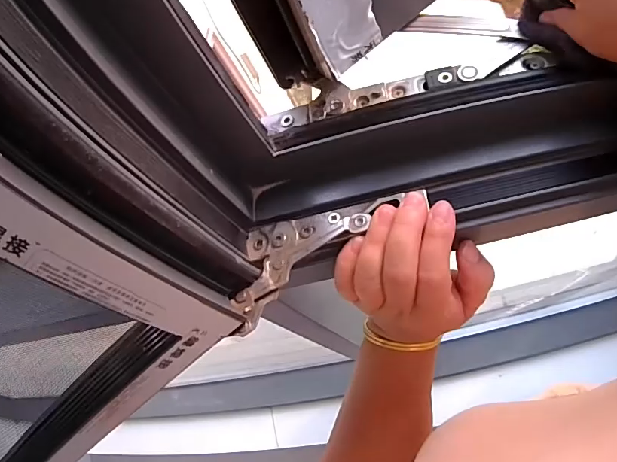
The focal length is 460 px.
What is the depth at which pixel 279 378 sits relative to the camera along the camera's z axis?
3.551 ft

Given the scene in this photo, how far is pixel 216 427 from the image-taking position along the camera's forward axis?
3.709 ft

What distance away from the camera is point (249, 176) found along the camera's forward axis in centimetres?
31.1

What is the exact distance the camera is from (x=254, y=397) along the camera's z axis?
3.665 ft

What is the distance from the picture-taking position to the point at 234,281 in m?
0.275

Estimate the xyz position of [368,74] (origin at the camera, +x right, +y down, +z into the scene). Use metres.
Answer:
(0.069, -0.196, 0.557)

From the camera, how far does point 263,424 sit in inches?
43.89

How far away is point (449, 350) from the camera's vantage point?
97.4 centimetres

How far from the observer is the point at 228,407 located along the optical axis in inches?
44.92

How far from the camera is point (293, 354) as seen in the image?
1.031 metres

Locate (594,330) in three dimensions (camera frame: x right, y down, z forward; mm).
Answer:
(626, 234, 872)

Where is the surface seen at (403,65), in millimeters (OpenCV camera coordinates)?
(115, -214, 563)

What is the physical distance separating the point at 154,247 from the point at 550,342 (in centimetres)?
95.0
